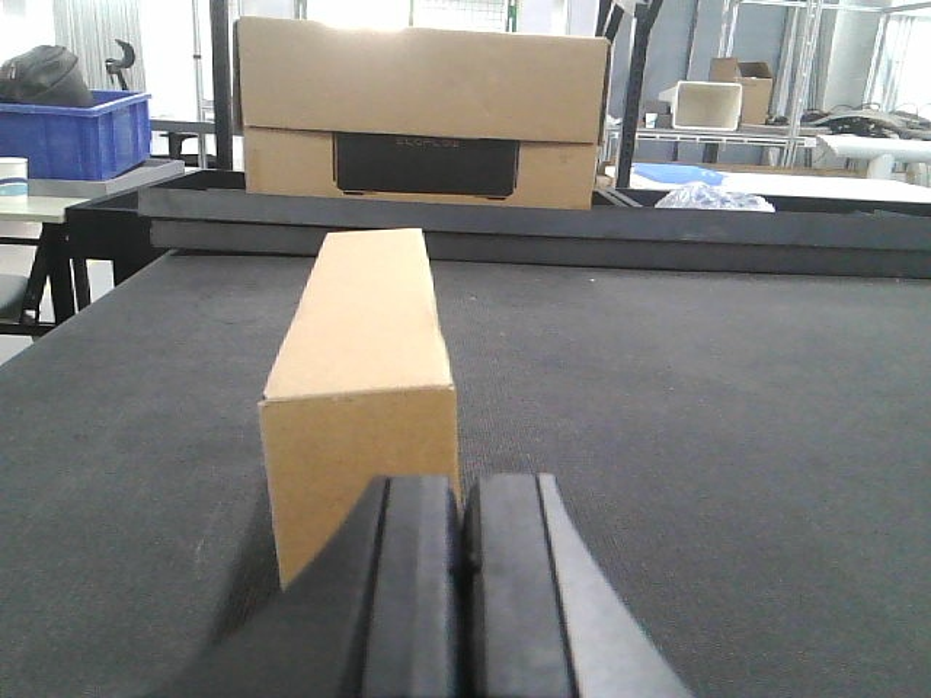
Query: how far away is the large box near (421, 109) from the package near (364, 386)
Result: about 797mm
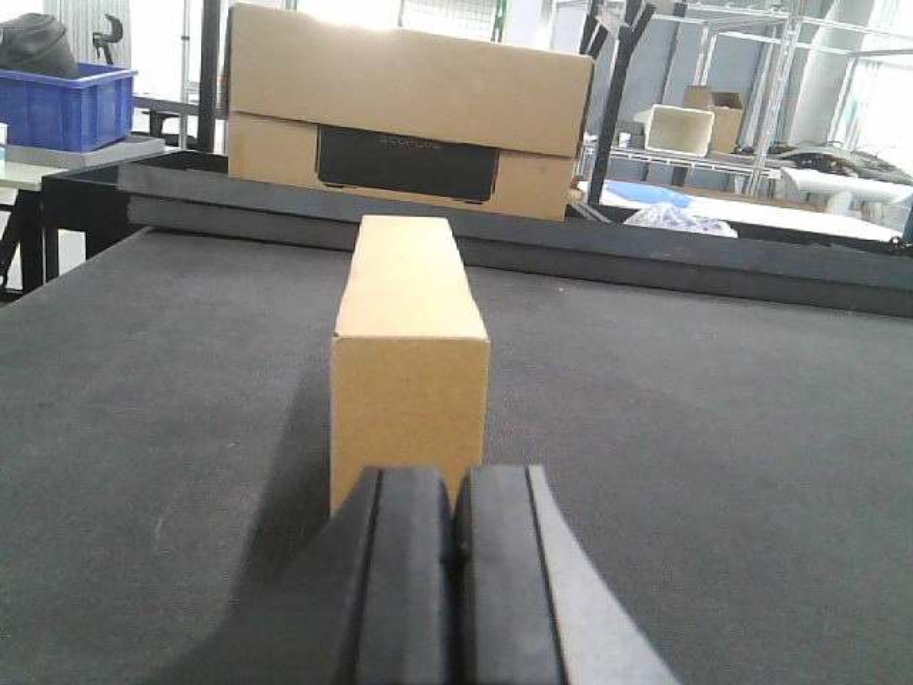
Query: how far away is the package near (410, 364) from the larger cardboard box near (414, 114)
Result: about 725mm
